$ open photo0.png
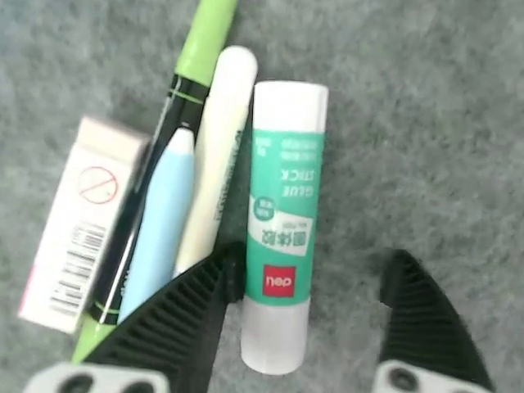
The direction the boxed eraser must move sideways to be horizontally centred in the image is right.
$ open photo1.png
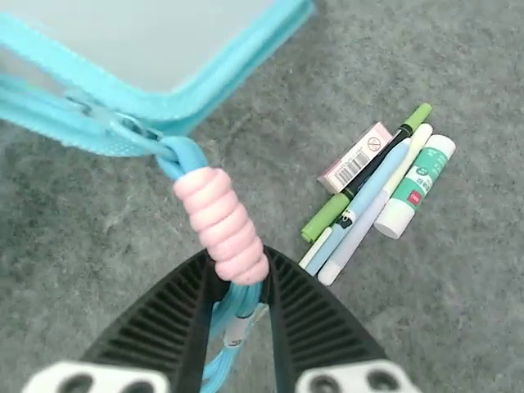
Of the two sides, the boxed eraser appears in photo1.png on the right.
